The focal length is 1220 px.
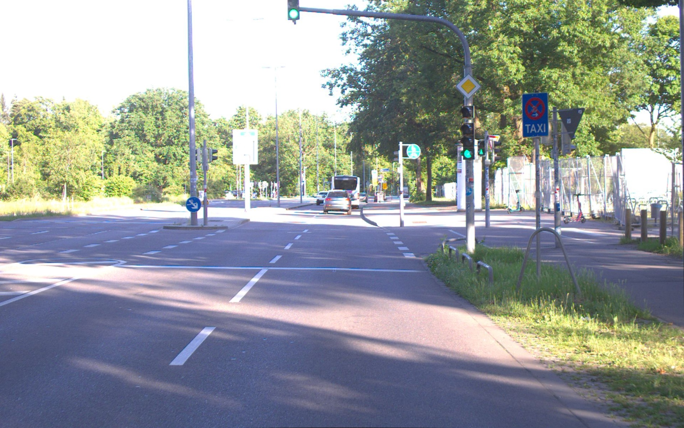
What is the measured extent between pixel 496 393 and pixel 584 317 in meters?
4.98

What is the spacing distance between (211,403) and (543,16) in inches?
2622

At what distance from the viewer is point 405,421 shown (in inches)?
324

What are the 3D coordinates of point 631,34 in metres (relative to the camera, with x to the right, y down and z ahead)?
(17.54, -10.45, 73.34)

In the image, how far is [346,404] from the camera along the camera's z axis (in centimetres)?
880

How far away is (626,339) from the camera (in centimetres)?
1234

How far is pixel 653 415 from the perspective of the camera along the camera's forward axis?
8.38 meters

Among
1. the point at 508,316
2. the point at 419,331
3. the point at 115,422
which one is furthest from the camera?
the point at 508,316

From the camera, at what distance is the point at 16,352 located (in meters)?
11.3

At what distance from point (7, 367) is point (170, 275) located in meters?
10.8

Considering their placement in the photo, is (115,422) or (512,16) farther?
(512,16)

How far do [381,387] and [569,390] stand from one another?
147 centimetres

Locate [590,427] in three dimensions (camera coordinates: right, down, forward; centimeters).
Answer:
(167, 144, 813)

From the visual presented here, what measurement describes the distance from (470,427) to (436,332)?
542 cm

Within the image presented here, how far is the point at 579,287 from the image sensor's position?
15363mm

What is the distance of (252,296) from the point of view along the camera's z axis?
57.2ft

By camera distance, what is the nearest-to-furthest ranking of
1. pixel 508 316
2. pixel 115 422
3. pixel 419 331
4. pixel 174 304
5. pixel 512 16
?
pixel 115 422 → pixel 419 331 → pixel 508 316 → pixel 174 304 → pixel 512 16

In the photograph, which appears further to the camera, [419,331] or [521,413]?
[419,331]

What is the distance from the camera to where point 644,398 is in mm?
9096

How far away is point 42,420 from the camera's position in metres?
8.11

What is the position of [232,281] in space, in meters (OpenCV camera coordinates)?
(-1.72, 1.15, 19.62)

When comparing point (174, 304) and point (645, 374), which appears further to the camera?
point (174, 304)

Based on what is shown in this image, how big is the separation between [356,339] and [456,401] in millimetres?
3731
